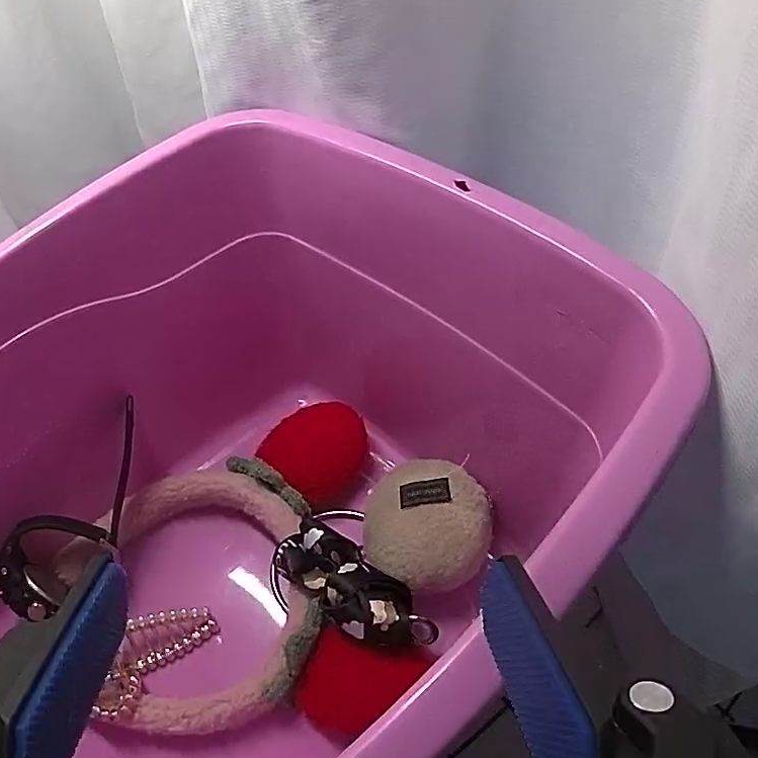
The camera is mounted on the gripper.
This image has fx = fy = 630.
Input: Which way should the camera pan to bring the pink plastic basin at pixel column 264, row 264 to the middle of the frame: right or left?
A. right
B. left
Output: B
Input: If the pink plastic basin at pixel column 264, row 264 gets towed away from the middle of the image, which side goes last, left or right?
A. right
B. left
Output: A
